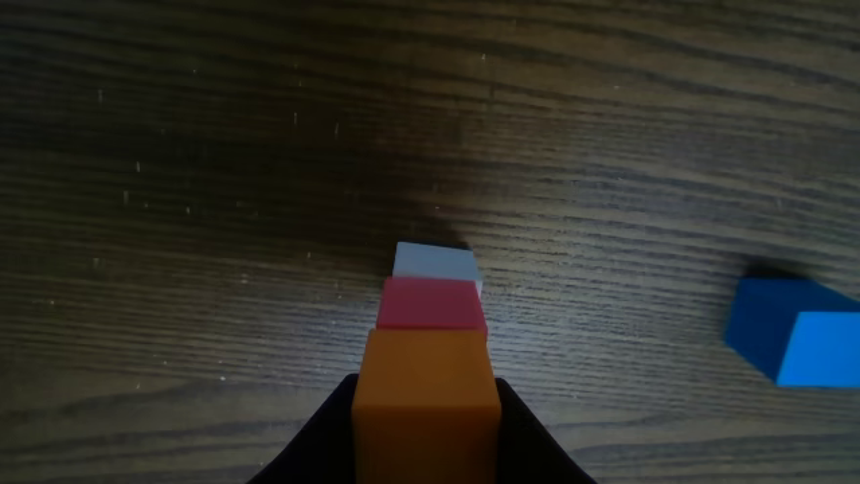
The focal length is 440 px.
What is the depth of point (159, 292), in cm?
15.4
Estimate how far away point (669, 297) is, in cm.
15.5
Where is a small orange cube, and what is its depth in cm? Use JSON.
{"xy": [419, 394], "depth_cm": 8.0}
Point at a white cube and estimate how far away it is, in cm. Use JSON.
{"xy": [437, 262], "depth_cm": 13.8}
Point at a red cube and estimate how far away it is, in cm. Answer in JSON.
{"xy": [430, 303], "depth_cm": 11.3}
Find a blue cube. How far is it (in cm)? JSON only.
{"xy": [793, 331], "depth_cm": 13.0}
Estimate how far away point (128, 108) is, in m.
0.135
